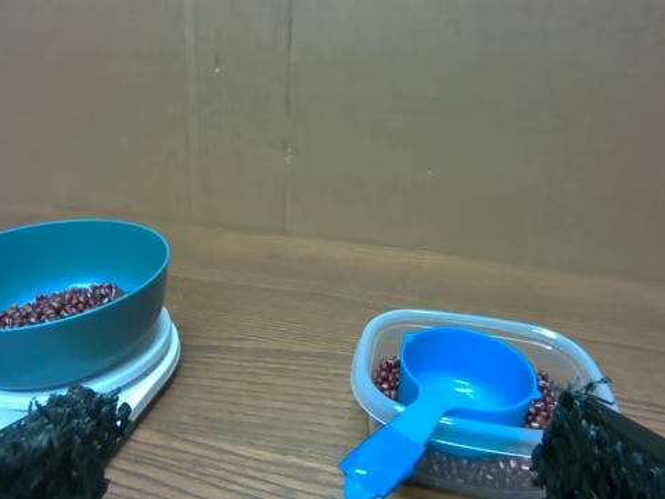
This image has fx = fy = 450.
Does the small blue scoop at (467, 374) lie left or right of the jaws?
Options: right | left

right

Does the blue bowl at (27, 262) lie left or right of the jaws?
Options: right | left

left

How far forward must the end effector still travel before its fingertips draw even with the blue bowl at (27, 262)?
Options: 49.1 cm | 90.8 cm | 26.6 cm | 14.4 cm

26.6 cm

